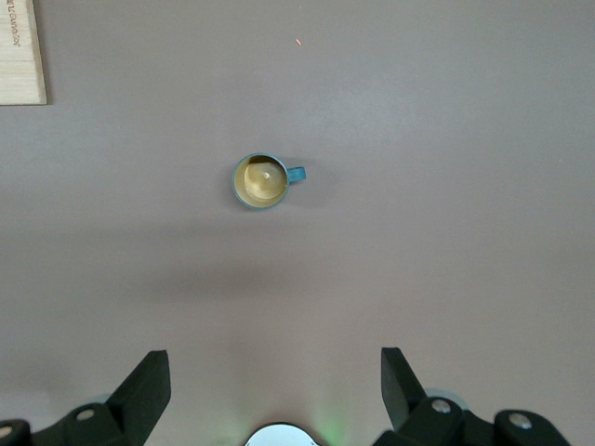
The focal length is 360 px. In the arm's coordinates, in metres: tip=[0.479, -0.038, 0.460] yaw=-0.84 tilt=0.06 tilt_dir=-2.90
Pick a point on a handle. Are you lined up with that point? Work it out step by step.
Handle: at (296, 174)
Spot straight below the gripper: (297, 214)
Offset right in the picture ~ 0.000 m
Offset up in the picture ~ 0.070 m
Picture right, in the arm's axes = (cos(yaw), sin(yaw)) = (cos(-0.84), sin(-0.84)) = (0.667, -0.745)
Picture up, in the arm's axes = (-sin(yaw), cos(yaw)) = (0.745, 0.667)
Move = offset right * picture right + offset up * picture up = 0.000 * (0.667, -0.745) + 0.070 * (0.745, 0.667) = (0.052, 0.047) m
Target = tip + move = (0.479, -0.038) + (0.052, 0.047) = (0.531, 0.009) m
Distance to move = sqrt(0.052**2 + 0.047**2) = 0.070 m
Lined up (within 0.02 m)? 0.070 >= 0.02, so no
